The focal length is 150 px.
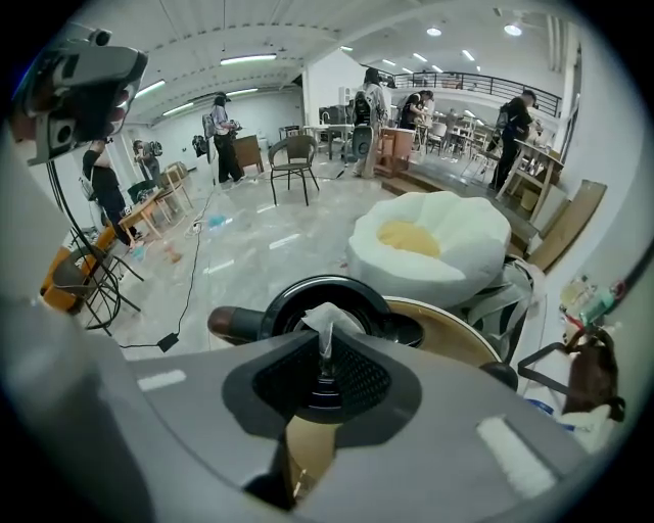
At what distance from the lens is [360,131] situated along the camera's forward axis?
5.911 feet

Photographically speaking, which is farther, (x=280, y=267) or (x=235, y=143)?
(x=235, y=143)

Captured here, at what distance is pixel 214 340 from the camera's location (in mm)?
660

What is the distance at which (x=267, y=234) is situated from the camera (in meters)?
1.290

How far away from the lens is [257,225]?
1408 mm

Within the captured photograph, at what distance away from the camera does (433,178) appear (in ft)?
5.706

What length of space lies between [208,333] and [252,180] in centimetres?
264.7

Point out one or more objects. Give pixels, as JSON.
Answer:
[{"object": "black teapot", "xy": [287, 299]}]

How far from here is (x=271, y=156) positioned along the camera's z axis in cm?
150.3

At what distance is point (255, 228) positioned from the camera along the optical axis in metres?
1.372

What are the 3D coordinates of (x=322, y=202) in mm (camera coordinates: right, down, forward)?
(-54, -584, 1653)

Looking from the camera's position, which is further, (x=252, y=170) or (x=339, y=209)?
(x=252, y=170)

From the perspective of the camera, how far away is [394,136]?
5.480 ft

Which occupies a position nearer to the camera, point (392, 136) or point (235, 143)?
point (392, 136)

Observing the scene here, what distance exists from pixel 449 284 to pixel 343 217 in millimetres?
1106

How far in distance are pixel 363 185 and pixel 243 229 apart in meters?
1.621

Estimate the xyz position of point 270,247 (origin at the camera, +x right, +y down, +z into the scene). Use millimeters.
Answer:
(-445, -62, 1165)

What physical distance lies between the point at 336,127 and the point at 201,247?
3.281m
